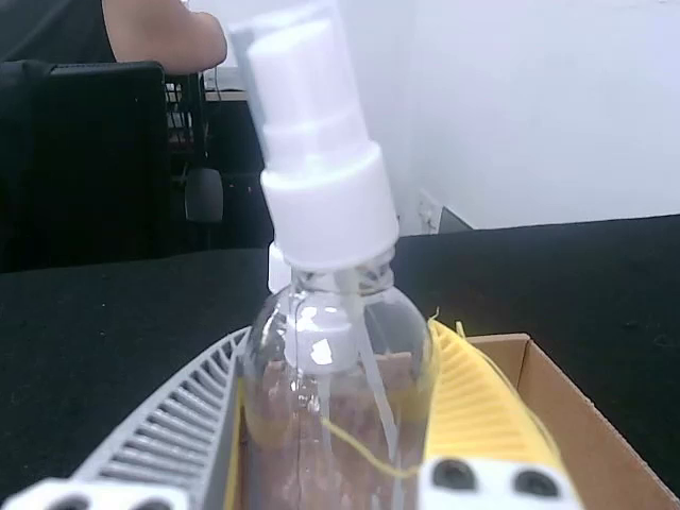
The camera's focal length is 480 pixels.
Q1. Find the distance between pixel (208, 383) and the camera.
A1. Depth: 4 in.

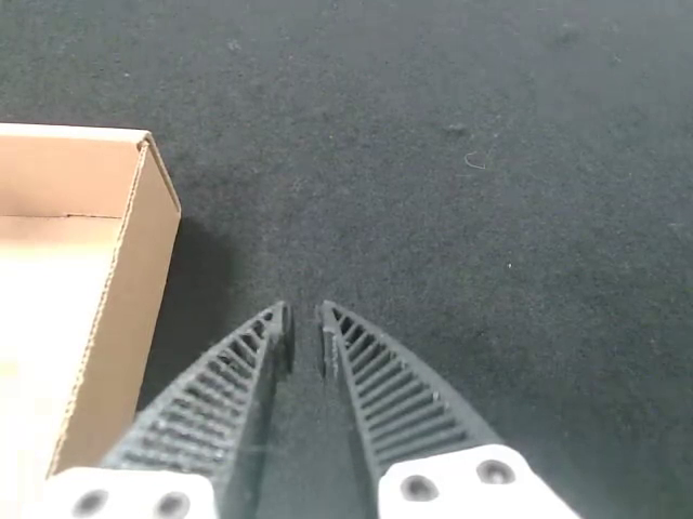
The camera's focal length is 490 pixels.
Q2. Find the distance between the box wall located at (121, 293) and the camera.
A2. Depth: 6 in.

